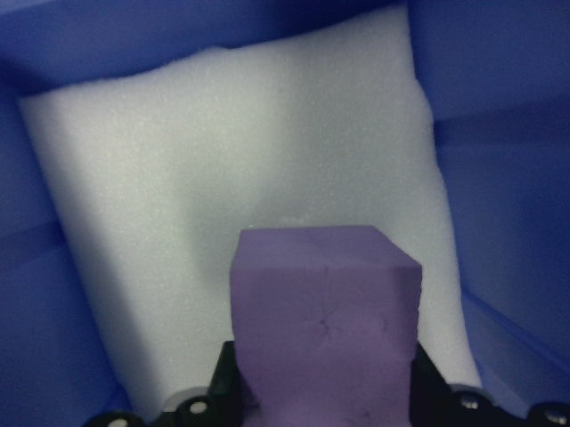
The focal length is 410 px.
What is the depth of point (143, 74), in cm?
19.4
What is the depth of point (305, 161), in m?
0.200
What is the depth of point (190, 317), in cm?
20.9
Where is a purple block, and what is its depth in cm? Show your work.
Position in the image: (325, 320)
Opposite edges: (232, 326), (417, 326)
Size in the image = 417 - 232 = 185 px
Actual size ≈ 5.7 cm
Distance = focal length × actual size / size in the image = 410 × 5.7 / 185 = 12.6 cm
